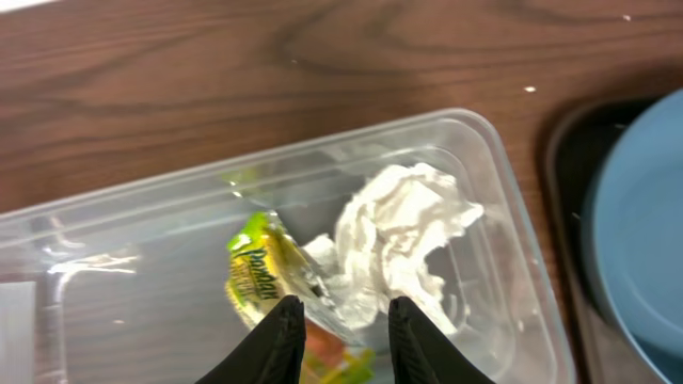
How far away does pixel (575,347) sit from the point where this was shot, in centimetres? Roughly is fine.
Around 23 centimetres

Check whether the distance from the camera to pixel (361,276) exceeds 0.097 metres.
Yes

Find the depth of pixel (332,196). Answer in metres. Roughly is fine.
Around 0.25 metres

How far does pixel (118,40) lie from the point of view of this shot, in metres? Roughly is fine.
Around 0.30 metres

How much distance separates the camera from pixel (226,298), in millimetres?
Around 248 millimetres

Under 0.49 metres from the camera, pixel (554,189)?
Yes

